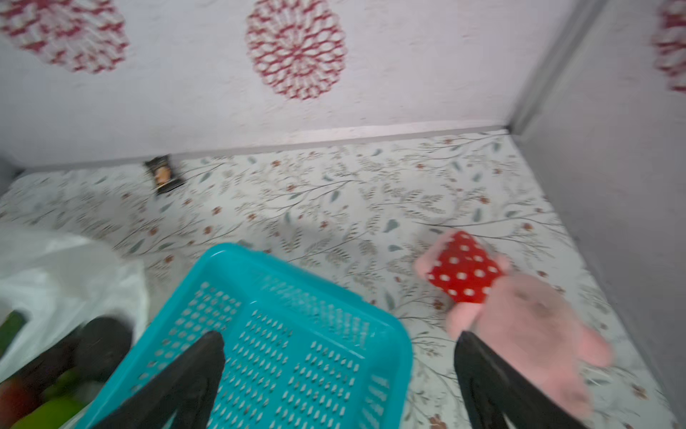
[request] Is point (x=233, y=153) less than 30 cm from the camera? Answer yes or no.
[reply] no
[request] So how far away from us is point (x=212, y=268) in this picture? Reply in plain English.
[reply] 31.2 cm or so.
[request] Kindly provide the distance between point (x=108, y=168) and point (x=212, y=268). Reply in plain English.
[reply] Around 53.3 cm.
[request] Now find how far point (x=383, y=78) is from point (x=592, y=47). Reply in plain English.
[reply] Roughly 33.7 cm in a straight line.
[request] Work out how far point (x=383, y=78) is from the camera's viewpoint. Reply in plain English.
[reply] It's about 47.6 cm away.
[request] In this picture, how far from the camera is point (x=476, y=363)? Reply in plain English.
[reply] It's roughly 8.3 cm from the lens.
[request] camera to point (x=523, y=107) distance pls
Reply in plain English.
[reply] About 52.0 cm.
[request] Checking: how far is point (x=108, y=168) from my camera right now? Reply in plain English.
[reply] The camera is 60.0 cm from point (x=108, y=168).
